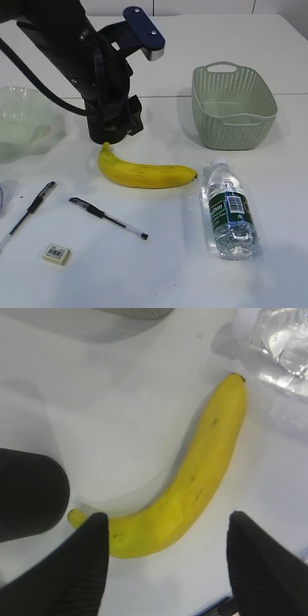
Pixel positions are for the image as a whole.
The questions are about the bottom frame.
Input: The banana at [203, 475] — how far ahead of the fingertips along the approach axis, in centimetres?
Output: 11.8
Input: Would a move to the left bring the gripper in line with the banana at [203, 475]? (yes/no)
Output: No
